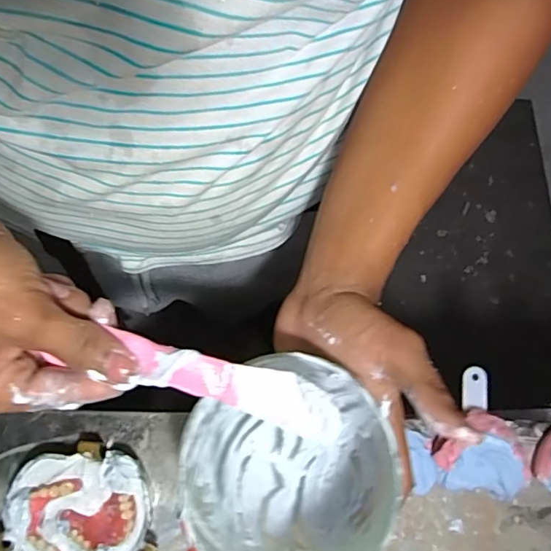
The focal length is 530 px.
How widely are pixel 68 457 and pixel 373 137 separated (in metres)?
0.322

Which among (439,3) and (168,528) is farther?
(168,528)

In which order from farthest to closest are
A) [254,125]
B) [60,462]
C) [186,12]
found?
[60,462], [254,125], [186,12]

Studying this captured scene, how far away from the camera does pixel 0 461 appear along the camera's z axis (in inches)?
16.08

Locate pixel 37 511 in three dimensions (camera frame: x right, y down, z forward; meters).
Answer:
(-0.177, 0.176, 0.374)

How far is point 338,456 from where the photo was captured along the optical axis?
0.356 meters

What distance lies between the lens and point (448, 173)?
1.148ft

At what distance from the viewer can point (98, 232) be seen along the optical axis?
34.3 centimetres

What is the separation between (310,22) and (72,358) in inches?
8.14

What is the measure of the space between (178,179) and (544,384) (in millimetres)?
1204

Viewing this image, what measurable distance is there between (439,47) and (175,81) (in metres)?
0.174

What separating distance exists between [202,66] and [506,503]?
1.315ft

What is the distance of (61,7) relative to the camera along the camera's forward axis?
215 millimetres

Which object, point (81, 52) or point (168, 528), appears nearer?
point (81, 52)

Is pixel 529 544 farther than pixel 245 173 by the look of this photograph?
Yes

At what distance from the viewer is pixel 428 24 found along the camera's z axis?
34.1 cm

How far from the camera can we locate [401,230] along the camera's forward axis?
0.342 m

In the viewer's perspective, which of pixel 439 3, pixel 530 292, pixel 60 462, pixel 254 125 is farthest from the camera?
pixel 530 292

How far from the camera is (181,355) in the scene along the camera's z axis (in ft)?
0.891

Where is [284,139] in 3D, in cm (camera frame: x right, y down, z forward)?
(0.5, -8.3, 32.8)

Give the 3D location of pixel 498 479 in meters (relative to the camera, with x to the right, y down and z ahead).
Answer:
(0.171, 0.157, 0.407)

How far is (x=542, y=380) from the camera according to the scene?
1.252m

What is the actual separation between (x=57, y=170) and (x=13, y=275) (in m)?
0.080
